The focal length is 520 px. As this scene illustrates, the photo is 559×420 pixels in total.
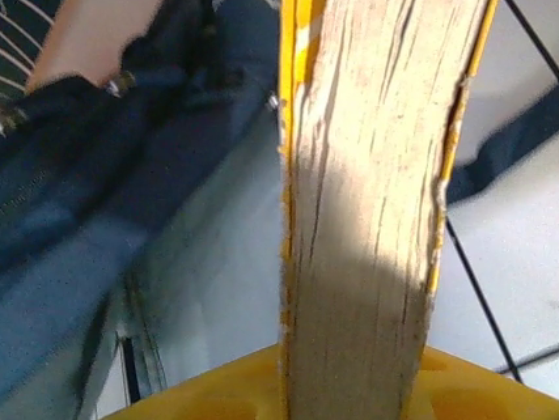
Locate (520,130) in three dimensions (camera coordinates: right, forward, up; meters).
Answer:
(0.134, 0.273, 0.044)

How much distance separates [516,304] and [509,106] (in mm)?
111

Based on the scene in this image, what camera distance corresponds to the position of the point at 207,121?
303 mm

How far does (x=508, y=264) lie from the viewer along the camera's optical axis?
0.910 ft

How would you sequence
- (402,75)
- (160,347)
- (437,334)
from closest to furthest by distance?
(402,75) < (437,334) < (160,347)

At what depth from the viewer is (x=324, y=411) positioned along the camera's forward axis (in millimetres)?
66

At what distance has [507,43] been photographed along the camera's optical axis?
286mm

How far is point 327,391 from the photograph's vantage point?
6.5cm

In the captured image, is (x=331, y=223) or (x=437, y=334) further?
(x=437, y=334)

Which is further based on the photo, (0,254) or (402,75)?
(0,254)

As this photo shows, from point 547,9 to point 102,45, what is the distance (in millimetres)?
581

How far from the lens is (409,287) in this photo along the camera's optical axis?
6.1 cm

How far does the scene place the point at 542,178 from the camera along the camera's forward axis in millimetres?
265

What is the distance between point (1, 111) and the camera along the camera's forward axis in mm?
285

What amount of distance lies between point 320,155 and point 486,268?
0.26 metres

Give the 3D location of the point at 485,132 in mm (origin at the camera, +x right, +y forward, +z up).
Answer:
(122, 294, 46)

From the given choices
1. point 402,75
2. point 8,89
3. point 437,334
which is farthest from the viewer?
point 8,89

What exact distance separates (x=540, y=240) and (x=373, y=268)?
0.24 m

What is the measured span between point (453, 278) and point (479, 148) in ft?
0.26

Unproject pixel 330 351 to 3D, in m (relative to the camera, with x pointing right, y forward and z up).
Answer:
(0.006, 0.064, -0.017)

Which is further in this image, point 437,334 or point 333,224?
point 437,334

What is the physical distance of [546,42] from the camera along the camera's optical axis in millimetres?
267
